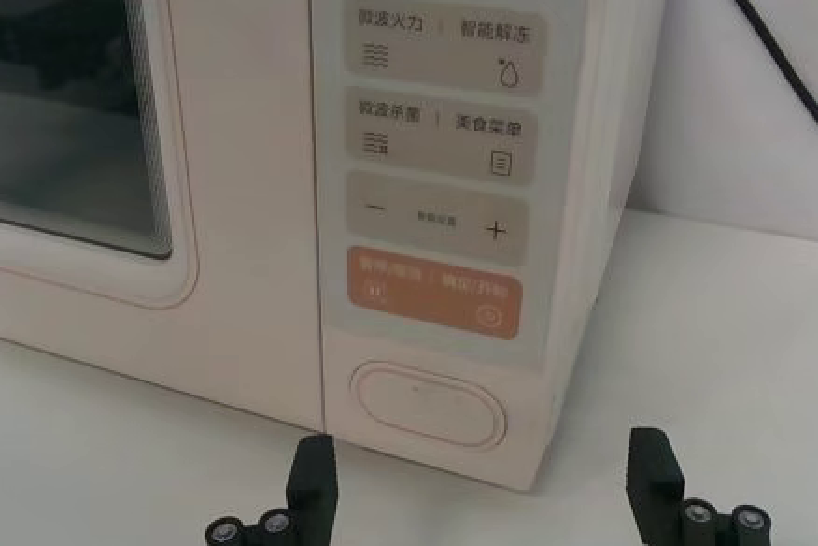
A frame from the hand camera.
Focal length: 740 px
[request] Please, the length of the button located at [430, 404]? Round it.
[reply] 2 in
[request] So how far away from us is the button located at [430, 404] in this picture? Round it.
[reply] 10 in
